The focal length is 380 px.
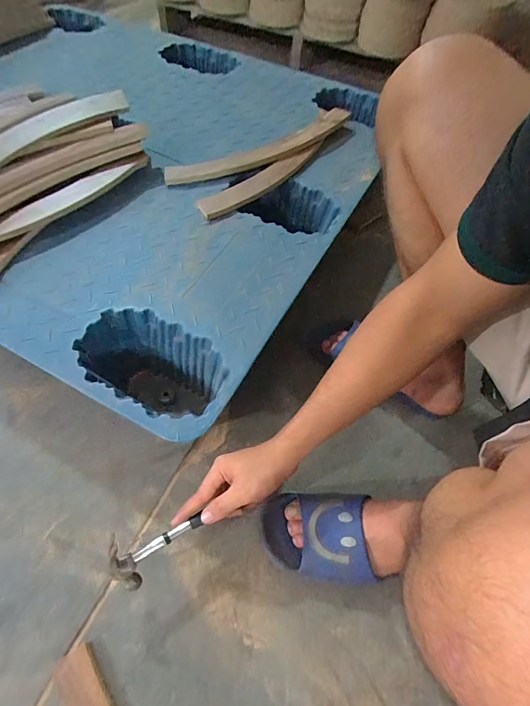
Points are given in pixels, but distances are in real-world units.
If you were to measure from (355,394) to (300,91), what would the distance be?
2.860ft

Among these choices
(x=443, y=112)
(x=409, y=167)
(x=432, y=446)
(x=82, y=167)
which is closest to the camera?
(x=443, y=112)

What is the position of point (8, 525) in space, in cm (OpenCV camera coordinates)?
(-37.6, 25.4, 55.8)

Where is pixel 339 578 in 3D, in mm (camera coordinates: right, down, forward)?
(102, 308, 518)

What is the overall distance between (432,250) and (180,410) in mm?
455

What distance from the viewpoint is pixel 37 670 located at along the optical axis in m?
0.474

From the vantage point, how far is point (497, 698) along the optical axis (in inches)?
5.32

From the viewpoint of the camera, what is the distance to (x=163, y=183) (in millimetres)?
763

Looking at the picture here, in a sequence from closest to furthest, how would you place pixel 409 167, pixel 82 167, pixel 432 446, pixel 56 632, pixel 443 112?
pixel 443 112, pixel 409 167, pixel 56 632, pixel 432 446, pixel 82 167

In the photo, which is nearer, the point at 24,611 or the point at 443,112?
the point at 443,112

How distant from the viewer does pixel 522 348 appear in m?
0.428

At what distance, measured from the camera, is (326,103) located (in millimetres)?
957

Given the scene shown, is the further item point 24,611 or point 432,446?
point 432,446

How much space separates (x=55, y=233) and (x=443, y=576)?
2.430 ft

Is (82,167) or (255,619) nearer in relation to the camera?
(255,619)

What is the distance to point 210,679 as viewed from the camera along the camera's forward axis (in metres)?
0.477

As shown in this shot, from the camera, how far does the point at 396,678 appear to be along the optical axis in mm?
487

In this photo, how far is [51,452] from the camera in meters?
0.608

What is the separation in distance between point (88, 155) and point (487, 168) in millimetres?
672

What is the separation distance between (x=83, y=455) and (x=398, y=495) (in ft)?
1.653

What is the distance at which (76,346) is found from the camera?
1.848ft

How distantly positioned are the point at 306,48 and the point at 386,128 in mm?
989

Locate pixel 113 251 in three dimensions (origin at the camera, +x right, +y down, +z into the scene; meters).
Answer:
(-0.258, -0.173, 0.649)
